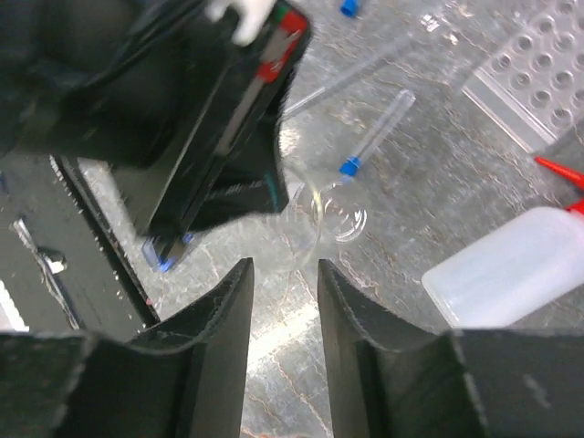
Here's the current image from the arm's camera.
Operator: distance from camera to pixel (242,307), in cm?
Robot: 10 cm
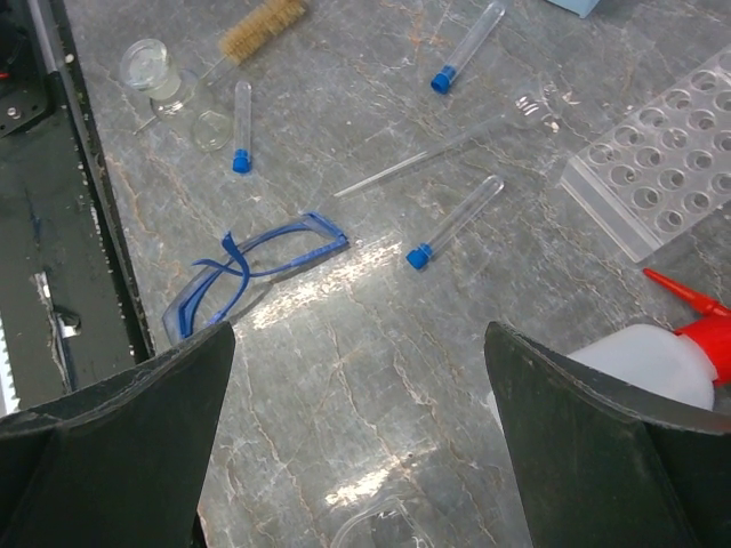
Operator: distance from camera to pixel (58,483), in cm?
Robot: 6 cm
